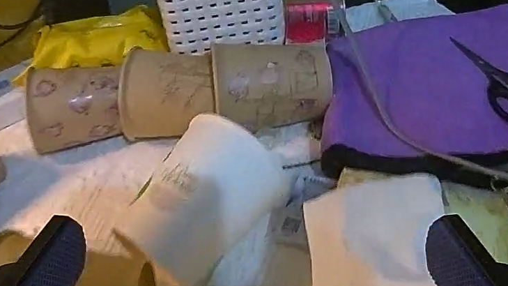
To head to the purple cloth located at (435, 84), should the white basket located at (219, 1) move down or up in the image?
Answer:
down
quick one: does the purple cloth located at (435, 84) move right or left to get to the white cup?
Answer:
left
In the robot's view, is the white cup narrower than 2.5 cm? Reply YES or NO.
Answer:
NO
